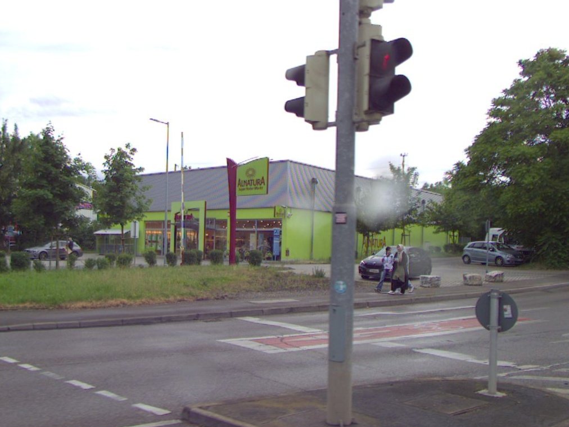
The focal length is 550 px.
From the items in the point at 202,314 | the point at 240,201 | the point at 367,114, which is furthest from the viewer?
the point at 240,201

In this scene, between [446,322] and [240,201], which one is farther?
[240,201]

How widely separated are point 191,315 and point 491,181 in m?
28.9

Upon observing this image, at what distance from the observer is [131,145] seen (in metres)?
28.1

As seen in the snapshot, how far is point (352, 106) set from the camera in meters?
4.71

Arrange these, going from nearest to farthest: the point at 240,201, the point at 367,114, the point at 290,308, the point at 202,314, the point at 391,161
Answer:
the point at 367,114
the point at 202,314
the point at 290,308
the point at 240,201
the point at 391,161

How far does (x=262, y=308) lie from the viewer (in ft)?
48.6

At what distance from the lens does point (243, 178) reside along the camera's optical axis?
90.4 feet

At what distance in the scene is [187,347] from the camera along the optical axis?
8961mm

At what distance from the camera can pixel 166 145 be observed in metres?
31.8

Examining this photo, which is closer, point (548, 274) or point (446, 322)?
point (446, 322)

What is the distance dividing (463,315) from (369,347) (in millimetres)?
5663

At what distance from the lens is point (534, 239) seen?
128 feet

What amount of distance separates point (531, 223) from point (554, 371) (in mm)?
32524

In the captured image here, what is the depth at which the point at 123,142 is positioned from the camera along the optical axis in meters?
28.4

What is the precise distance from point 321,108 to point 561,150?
40.2m

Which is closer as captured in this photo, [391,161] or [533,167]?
[533,167]

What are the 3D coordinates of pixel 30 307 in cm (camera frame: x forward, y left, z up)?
(1308, 638, -225)

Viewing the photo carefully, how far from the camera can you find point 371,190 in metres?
42.3

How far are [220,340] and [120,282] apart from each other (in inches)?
275

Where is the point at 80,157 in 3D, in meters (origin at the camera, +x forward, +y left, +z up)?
(24.90, 9.51, 2.55)

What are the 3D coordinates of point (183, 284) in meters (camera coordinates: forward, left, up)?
(16.78, 3.14, -2.12)

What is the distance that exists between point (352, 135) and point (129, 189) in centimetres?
2429
